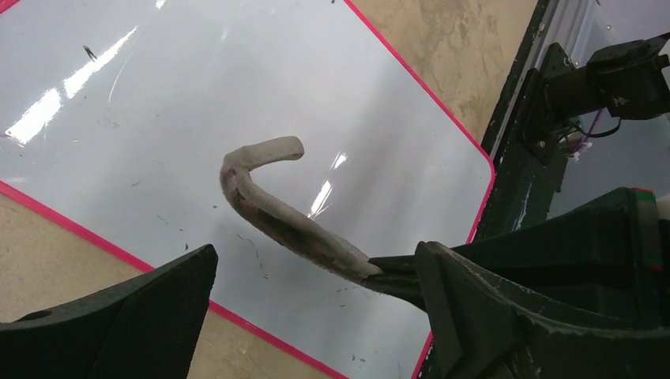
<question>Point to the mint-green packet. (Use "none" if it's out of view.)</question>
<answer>none</answer>
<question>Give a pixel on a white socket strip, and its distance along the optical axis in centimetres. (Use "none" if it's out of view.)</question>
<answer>none</answer>
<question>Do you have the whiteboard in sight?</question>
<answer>yes</answer>
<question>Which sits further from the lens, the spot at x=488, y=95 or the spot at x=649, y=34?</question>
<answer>It's the spot at x=649, y=34.</answer>
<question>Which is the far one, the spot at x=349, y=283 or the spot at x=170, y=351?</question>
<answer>It's the spot at x=349, y=283.</answer>
